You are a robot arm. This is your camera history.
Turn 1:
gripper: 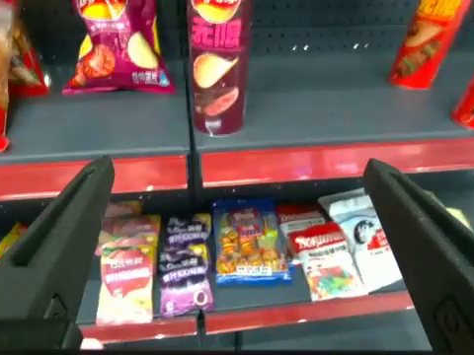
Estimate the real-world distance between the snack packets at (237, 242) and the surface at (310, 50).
The distance is about 43.6 cm.
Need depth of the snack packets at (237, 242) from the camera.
I'd estimate 74.7 cm.
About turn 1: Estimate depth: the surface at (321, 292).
The depth is 69.0 cm.
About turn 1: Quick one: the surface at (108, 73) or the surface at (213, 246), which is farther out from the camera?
The surface at (213, 246) is the farther one.
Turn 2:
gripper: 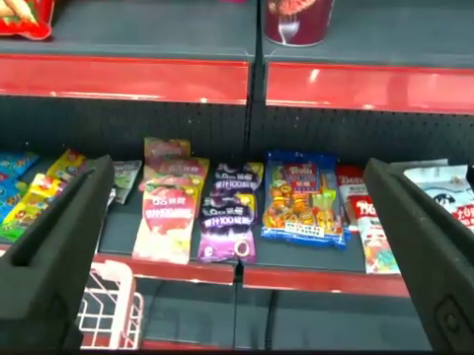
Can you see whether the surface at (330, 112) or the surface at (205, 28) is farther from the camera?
The surface at (330, 112), I'd say.
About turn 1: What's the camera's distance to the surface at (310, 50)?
It's roughly 63.3 cm from the lens.
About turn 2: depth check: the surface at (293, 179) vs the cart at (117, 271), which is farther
My answer is the surface at (293, 179).
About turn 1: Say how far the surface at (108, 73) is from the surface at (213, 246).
45.7 cm or so.
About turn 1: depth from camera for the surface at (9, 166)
34.4 cm, roughly.
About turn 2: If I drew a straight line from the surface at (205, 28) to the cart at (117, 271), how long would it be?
Looks like 29.4 cm.
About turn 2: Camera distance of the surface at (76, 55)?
30.5 cm from the camera.
